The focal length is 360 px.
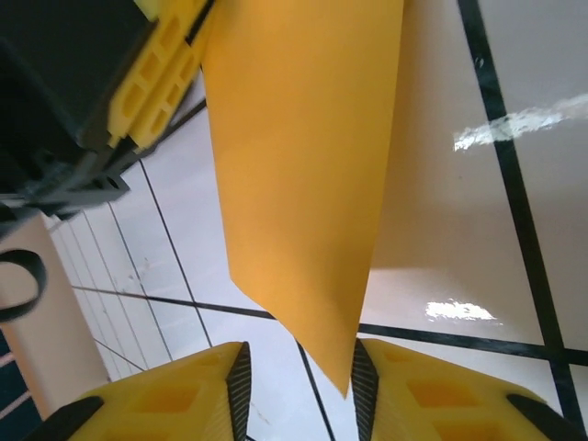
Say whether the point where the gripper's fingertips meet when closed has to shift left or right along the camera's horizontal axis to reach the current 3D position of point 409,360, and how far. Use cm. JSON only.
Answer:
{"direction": "right", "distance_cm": 2.2}

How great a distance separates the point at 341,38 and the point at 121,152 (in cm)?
8.5

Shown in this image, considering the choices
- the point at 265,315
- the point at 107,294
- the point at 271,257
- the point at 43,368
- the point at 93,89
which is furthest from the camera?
the point at 43,368

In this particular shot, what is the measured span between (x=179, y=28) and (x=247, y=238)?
8.4 cm

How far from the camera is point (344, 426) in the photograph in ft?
0.523

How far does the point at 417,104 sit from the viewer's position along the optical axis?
8.9 centimetres

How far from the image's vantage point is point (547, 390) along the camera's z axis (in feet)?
0.293

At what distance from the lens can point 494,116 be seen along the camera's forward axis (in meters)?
0.078

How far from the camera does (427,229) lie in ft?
0.324

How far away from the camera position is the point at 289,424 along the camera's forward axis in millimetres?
196

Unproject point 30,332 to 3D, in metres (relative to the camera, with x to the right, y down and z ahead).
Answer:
(-0.447, 0.183, 0.611)

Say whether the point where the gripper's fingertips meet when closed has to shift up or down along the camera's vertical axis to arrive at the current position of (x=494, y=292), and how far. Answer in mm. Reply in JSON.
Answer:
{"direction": "up", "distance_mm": 17}

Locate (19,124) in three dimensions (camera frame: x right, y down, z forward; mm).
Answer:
(-73, -27, 96)

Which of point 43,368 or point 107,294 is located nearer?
point 107,294

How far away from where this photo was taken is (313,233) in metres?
0.126

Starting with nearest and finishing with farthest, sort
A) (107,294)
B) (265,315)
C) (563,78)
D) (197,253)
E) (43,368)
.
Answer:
(563,78), (265,315), (197,253), (107,294), (43,368)

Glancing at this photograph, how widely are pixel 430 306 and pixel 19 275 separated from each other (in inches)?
28.12

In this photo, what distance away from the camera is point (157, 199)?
0.742ft

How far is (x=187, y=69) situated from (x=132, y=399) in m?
0.115

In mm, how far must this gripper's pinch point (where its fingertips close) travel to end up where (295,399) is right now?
105

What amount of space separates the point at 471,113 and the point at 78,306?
72.8 cm

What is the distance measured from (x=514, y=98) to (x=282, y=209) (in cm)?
8.0

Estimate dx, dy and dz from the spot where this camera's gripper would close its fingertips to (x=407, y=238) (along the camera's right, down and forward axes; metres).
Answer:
(0.031, -0.030, 0.011)

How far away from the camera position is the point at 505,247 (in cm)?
8.5

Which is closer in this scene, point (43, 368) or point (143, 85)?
point (143, 85)

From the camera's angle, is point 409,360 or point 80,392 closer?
point 409,360

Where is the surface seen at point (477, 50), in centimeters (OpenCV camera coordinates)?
(3.9, -3.7, 7.6)
